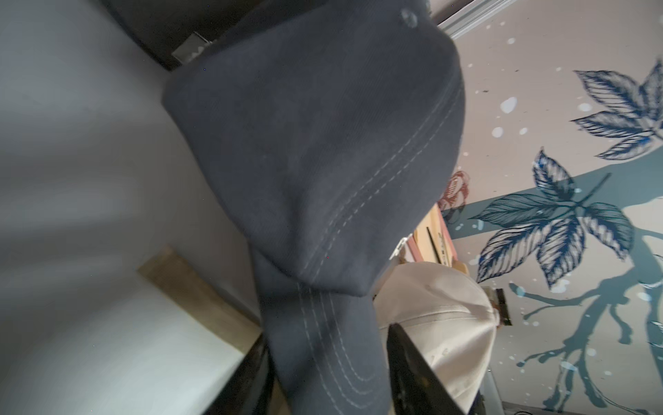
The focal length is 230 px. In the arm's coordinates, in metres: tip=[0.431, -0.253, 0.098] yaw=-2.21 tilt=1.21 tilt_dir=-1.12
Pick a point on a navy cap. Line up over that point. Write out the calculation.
Navy cap: at (316, 150)
Where the gripper would land: (227, 337)
Gap right in the picture ~ -0.044 m, after correcting for the viewing angle (in raw pixels, the point is right of the landing spot)
Gap up in the picture ~ 0.044 m
Picture right, in the arm's axes = (cos(yaw), sin(yaw)) = (cos(-2.21), sin(-2.21)) = (-0.597, -0.803)
Picture up, in the arm's axes = (-sin(yaw), cos(yaw)) = (0.803, -0.597)
Move = gap right * picture right + gap up * picture up = -0.044 * (-0.597, -0.803) + 0.044 * (0.803, -0.597) = (0.062, 0.009) m
Target = tip + move = (0.431, -0.253) + (0.062, 0.009) = (0.493, -0.244) m
Distance to move = sqrt(0.062**2 + 0.009**2) = 0.063 m
Already lined up (within 0.02 m)? 0.063 >= 0.02, so no
